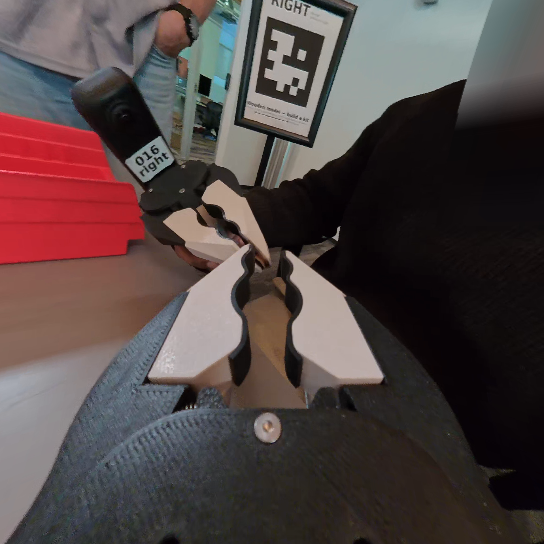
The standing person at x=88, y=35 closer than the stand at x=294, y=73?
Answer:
Yes
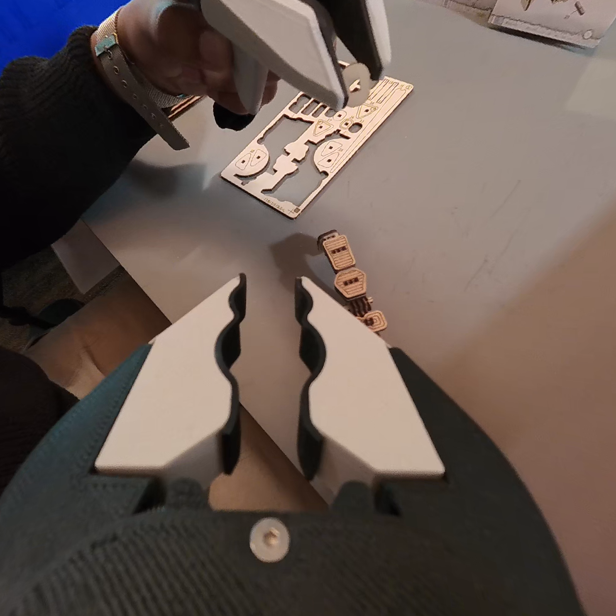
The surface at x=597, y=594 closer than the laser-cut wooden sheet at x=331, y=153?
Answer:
Yes
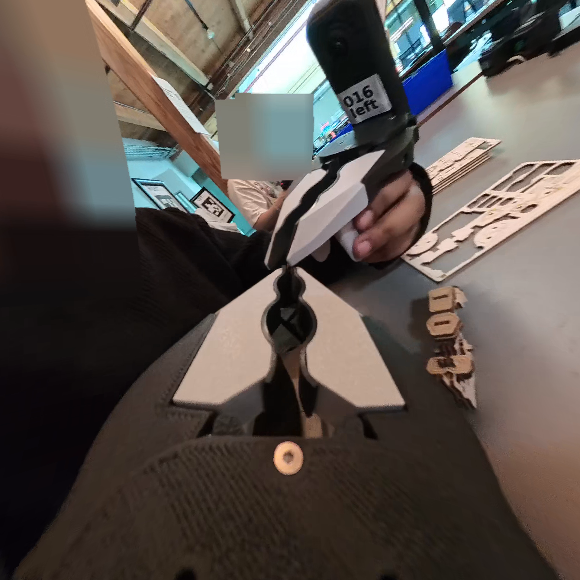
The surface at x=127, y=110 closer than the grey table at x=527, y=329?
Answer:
No
